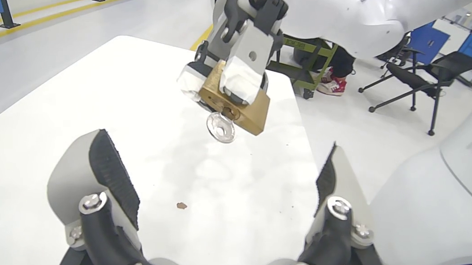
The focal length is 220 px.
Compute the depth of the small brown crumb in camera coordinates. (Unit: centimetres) roughly 30.6 centimetres
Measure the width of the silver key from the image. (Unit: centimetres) roughly 1.8 centimetres
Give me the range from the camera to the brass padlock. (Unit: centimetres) roughly 12.6 centimetres
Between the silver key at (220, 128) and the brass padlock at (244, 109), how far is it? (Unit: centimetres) roughly 1.9 centimetres
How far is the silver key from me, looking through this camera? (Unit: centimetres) roughly 11.9 centimetres
